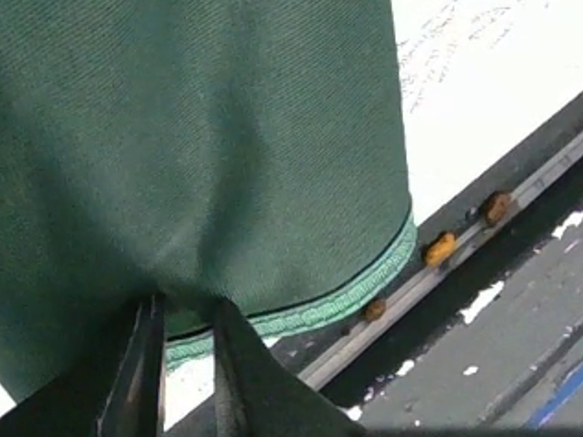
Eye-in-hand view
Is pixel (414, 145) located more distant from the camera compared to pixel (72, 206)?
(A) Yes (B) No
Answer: A
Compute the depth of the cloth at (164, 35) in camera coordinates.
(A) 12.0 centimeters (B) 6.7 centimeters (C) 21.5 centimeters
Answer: A
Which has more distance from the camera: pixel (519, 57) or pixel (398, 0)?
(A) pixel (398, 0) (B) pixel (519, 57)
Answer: B
